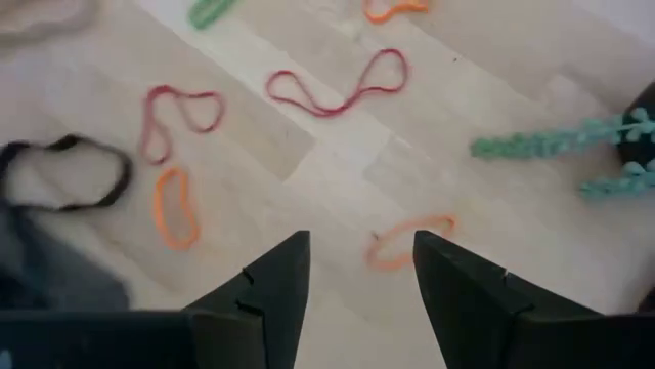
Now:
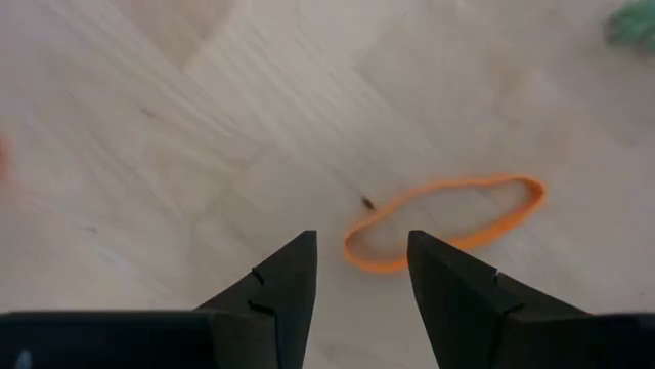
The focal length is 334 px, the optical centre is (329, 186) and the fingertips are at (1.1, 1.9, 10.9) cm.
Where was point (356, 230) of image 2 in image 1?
[371, 251]
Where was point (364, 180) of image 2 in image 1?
[370, 225]
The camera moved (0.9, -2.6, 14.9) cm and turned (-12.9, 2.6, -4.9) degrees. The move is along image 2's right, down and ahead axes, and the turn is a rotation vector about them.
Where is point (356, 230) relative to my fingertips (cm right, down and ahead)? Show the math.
Match in image 1: (371, 251)
Lens distortion: small
Without the rotation = (371, 251) rotated by (12.9, -2.6, 4.9) degrees = (353, 178)
Shift in y = 178 - 230 = -52 px
Pixels from centre = 178 - 186 = -8 px
Depth = (focal length * move down - pixels from centre * move ahead) / shift = (334 * (-2.6) - (-8) * 14.9) / (-52) = (-868.4 - (-119.2)) / (-52) = -749.2 / (-52) = 14.4 cm
Right of the camera = (x - centre x) * depth / focal length = (356 - 329) * 14.4 / 334 = 1.2 cm
Down from the camera = (y - centre y) * depth / focal length = (230 - 186) * 14.4 / 334 = 1.9 cm
From the fingertips = (right, down, depth) - fingertips = (1.2, 1.9, 14.4) - (1.1, 1.9, 10.9) = (0.1, 0.0, 3.5) cm
Between the fingers? no
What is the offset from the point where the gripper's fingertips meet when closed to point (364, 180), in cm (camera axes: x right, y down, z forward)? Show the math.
Match in image 1: (370, 225)
Lens distortion: small
Without the rotation = (370, 225) rotated by (12.9, -2.6, 4.9) degrees = (354, 152)
Shift in y = 152 - 180 = -28 px
Pixels from centre = 152 - 186 = -34 px
Depth = (focal length * move down - pixels from centre * move ahead) / shift = (334 * (-2.6) - (-34) * 14.9) / (-28) = (-868.4 - (-506.6)) / (-28) = -361.8 / (-28) = 12.9 cm
Right of the camera = (x - centre x) * depth / focal length = (364 - 329) * 12.9 / 334 = 1.4 cm
Down from the camera = (y - centre y) * depth / focal length = (180 - 186) * 12.9 / 334 = -0.2 cm
From the fingertips = (right, down, depth) - fingertips = (1.4, -0.2, 12.9) - (1.1, 1.9, 10.9) = (0.3, -2.1, 2.0) cm
Between the fingers? no
